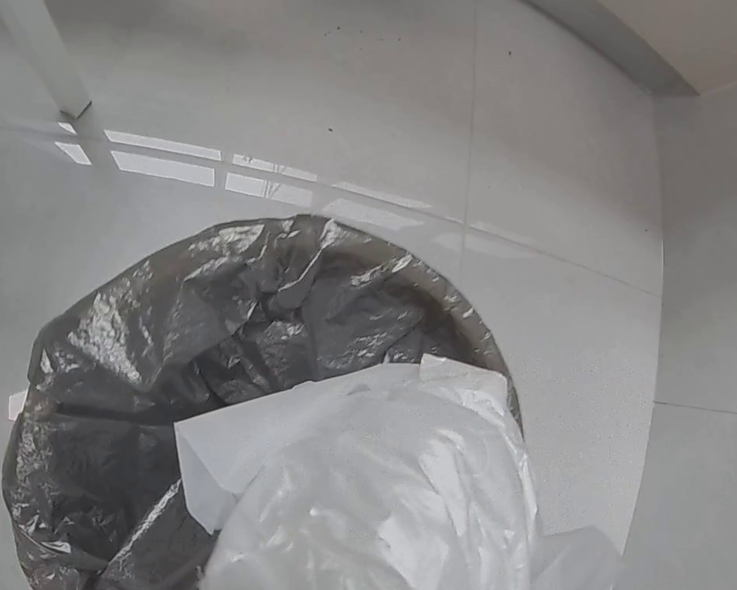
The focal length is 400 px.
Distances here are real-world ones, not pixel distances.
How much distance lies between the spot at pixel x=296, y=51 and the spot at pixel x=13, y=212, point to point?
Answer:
13.8 inches
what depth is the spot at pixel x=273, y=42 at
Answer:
16.5 inches
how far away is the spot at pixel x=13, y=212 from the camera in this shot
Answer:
11.9 inches
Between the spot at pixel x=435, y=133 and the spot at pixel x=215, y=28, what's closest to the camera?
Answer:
the spot at pixel x=215, y=28
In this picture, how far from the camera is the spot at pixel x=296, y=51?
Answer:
16.9 inches
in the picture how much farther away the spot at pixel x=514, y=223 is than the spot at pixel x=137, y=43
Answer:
6.6 inches
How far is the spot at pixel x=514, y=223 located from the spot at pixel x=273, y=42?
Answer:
14.9 inches
